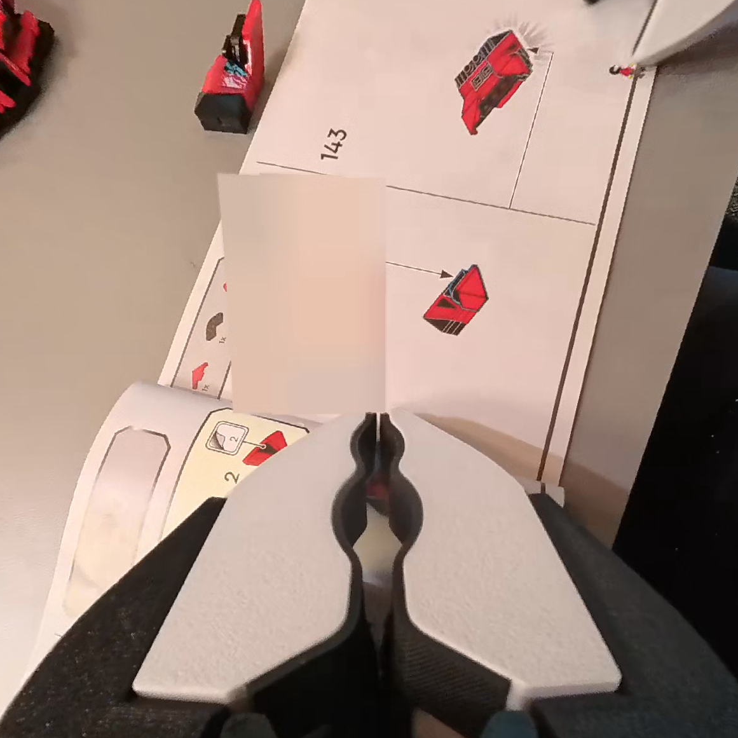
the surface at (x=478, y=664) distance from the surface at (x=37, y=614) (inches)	5.6
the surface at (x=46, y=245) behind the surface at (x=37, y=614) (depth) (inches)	1.9
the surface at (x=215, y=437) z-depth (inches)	5.3
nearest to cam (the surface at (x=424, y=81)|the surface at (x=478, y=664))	surface at (x=478, y=664)
